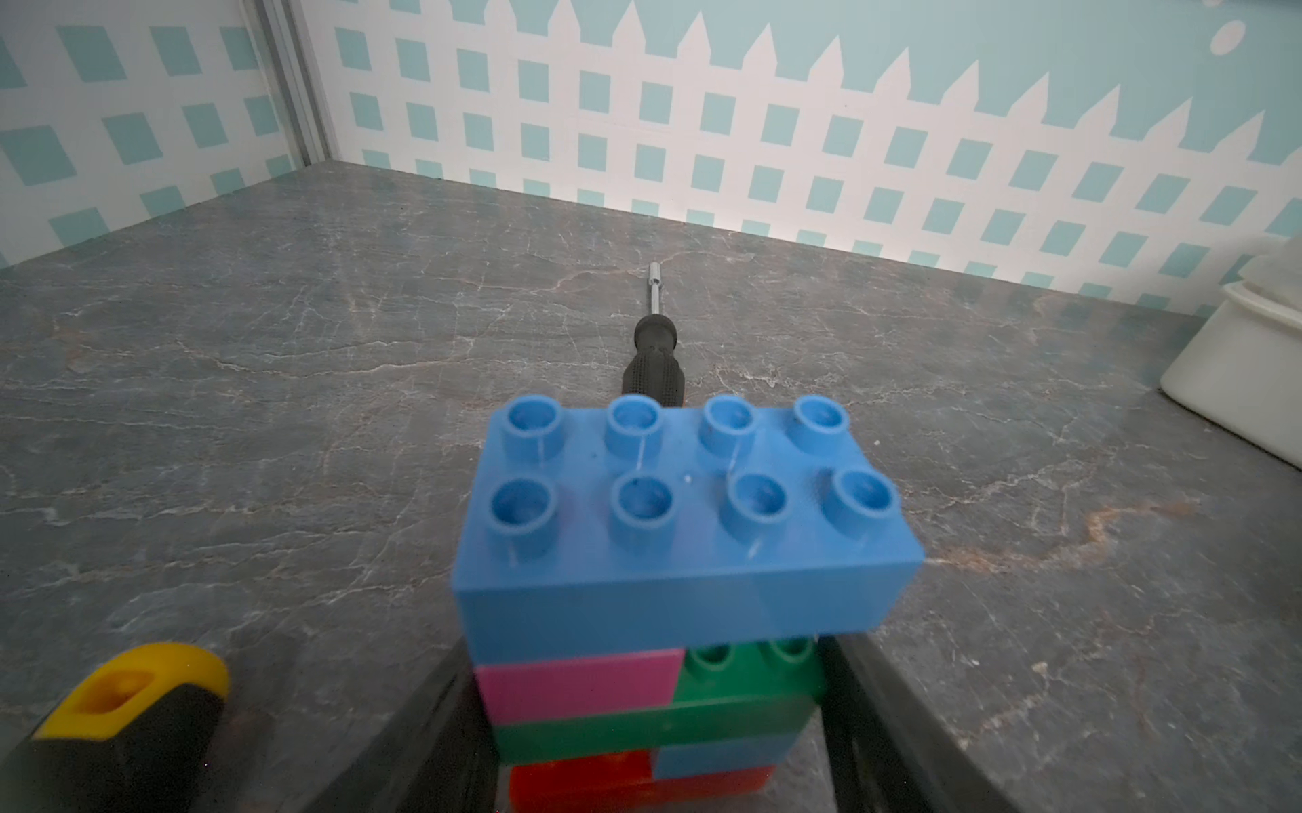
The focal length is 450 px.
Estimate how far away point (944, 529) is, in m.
0.198
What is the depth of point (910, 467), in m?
0.225
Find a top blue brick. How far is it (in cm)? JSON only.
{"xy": [684, 517], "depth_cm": 6.4}
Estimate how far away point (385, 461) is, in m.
0.188
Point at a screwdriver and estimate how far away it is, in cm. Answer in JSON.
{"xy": [653, 328], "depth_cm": 24.7}
